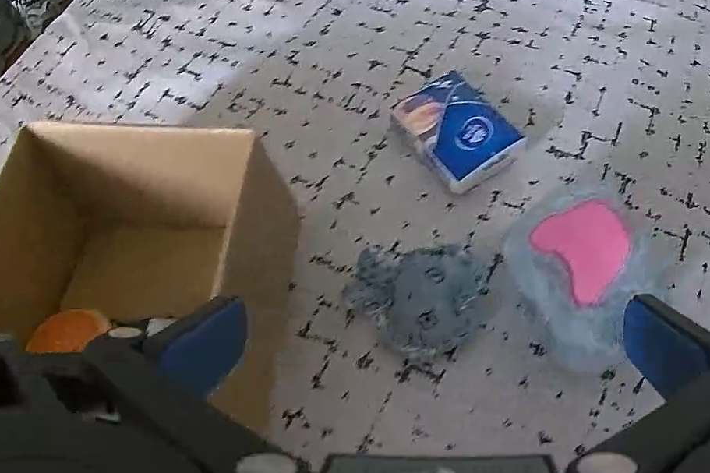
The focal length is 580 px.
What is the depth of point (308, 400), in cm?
27.7
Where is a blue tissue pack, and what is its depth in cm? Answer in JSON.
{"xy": [445, 121], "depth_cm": 35.1}
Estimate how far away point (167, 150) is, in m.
0.273
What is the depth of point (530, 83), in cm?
40.2
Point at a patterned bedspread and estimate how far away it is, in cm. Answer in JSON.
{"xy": [679, 57], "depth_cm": 42.6}
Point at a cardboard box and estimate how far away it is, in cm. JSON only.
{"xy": [129, 223], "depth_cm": 33.1}
